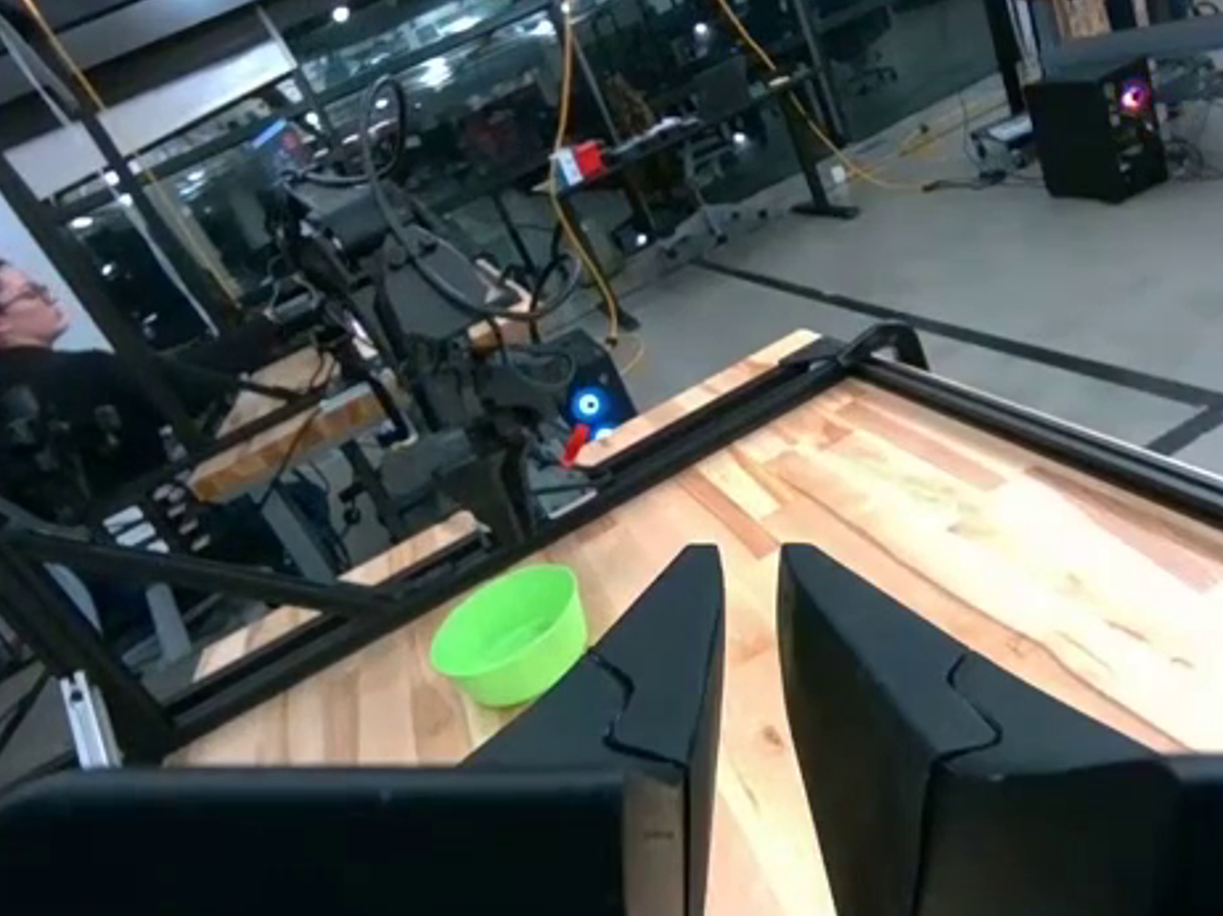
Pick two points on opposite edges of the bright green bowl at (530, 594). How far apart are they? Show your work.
True span ≈ 11.1 cm
Edge pixels: (462, 687), (572, 577)
Span in the image = √((572 - 462)² + (687 - 577)²) = 156 px
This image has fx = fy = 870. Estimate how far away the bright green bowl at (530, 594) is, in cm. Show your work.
Distance from the camera = focal length · true span / span in the image = 870 · 11.1 / 156 = 61.9 cm
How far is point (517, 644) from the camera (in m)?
0.674
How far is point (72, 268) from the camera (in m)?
1.765
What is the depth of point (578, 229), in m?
4.428
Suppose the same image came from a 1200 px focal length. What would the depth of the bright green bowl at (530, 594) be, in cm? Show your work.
Distance from the camera = focal length · true span / span in the image = 1200 · 11.1 / 156 = 85.4 cm
